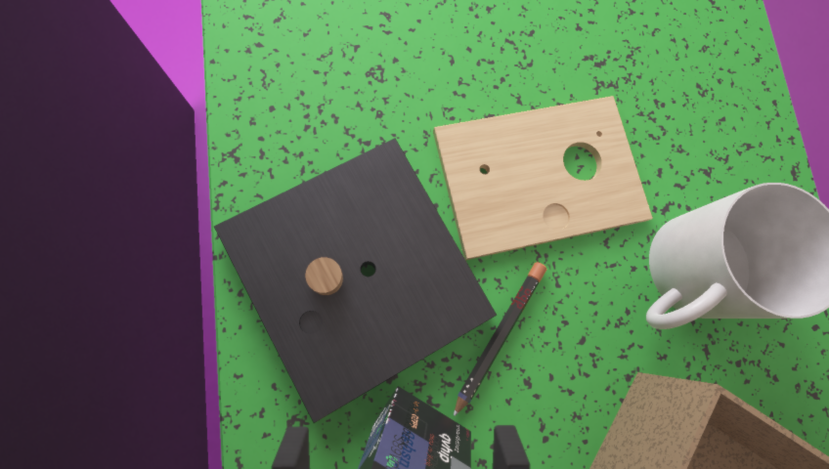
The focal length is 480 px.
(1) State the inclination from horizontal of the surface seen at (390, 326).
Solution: 0 degrees
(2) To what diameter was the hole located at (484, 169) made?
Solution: 9 mm
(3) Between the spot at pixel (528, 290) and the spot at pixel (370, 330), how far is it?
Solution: 123 mm
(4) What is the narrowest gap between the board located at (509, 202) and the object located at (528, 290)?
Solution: 14 mm
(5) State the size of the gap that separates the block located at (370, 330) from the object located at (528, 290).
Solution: 8 mm
